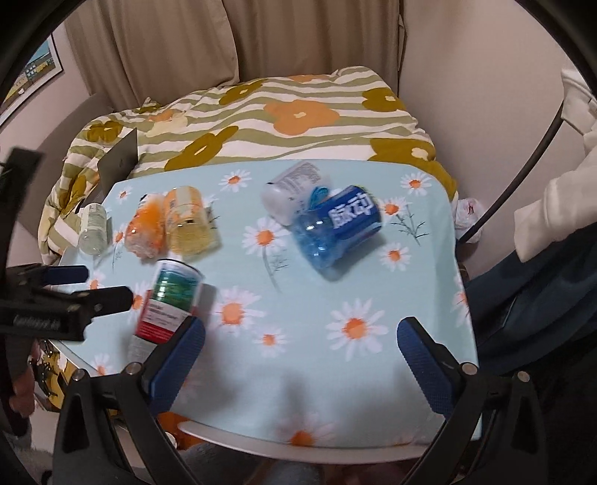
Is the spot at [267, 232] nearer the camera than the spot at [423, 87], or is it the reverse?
The spot at [267, 232].
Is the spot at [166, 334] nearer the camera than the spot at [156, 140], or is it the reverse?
The spot at [166, 334].
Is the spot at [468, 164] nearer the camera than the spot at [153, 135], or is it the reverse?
The spot at [468, 164].
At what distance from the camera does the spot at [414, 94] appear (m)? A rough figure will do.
0.87 m.
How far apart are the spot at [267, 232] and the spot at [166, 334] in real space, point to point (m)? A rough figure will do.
0.18 m.
